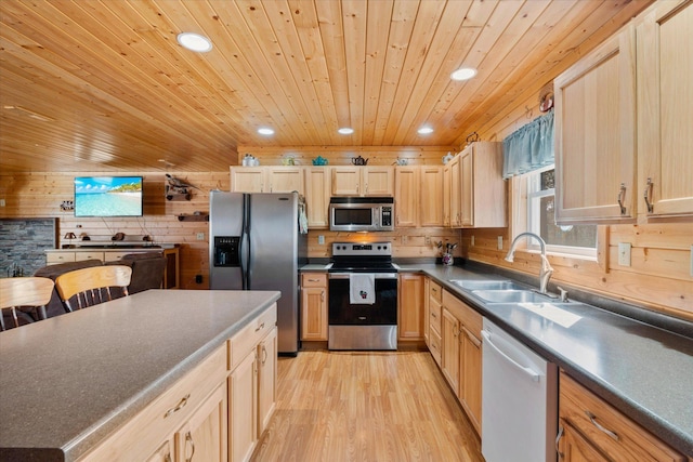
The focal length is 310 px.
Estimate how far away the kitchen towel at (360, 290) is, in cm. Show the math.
Opposite edges: (362, 273), (362, 304)
Actual size ≈ 33.7 cm
Size in the image = 304 - 273 = 31 px
Depth = focal length · actual size / size in the image = 310 · 33.7 / 31 = 337.0 cm
